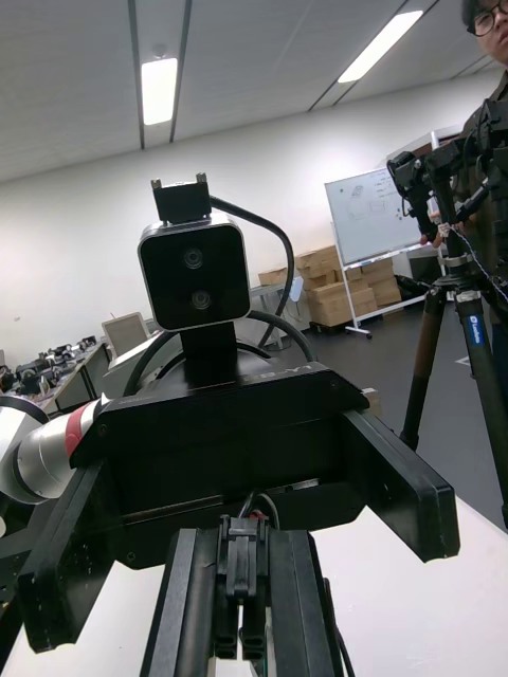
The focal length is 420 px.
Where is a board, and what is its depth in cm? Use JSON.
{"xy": [367, 215], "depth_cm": 428.7}
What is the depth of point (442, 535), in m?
0.112
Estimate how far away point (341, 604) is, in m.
0.527
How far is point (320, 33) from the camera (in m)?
3.364
